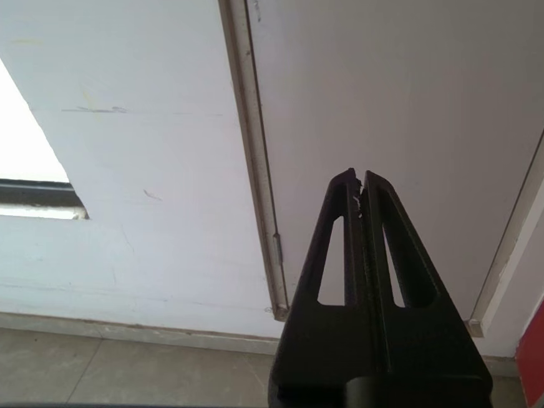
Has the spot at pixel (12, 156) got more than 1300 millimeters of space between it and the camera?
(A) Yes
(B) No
B

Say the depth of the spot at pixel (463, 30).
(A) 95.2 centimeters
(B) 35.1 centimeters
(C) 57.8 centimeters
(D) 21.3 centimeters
C

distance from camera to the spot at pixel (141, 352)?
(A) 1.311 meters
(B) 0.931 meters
A

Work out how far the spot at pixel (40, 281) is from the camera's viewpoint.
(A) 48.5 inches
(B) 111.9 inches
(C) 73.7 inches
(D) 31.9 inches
A

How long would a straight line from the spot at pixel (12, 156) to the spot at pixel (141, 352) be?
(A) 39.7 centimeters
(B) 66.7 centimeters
B

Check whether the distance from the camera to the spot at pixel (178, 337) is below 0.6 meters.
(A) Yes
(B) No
B

